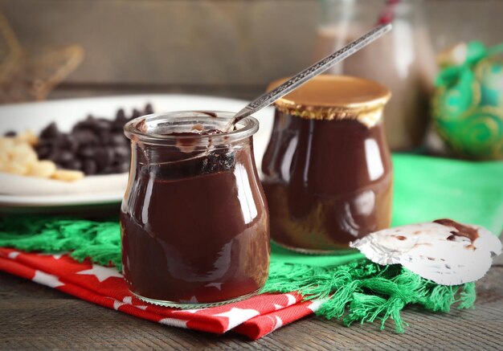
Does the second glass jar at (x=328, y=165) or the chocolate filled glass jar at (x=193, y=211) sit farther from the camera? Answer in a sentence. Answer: As for the second glass jar at (x=328, y=165) and the chocolate filled glass jar at (x=193, y=211), the farther away is the second glass jar.
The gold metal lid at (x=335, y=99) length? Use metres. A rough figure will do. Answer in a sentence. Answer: The actual length of the gold metal lid at (x=335, y=99) is close to 0.06 meters.
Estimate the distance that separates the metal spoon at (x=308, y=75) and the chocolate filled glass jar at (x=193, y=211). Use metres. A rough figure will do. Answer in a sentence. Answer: Taking depth into account, the metal spoon at (x=308, y=75) and the chocolate filled glass jar at (x=193, y=211) are 0.08 meters apart.
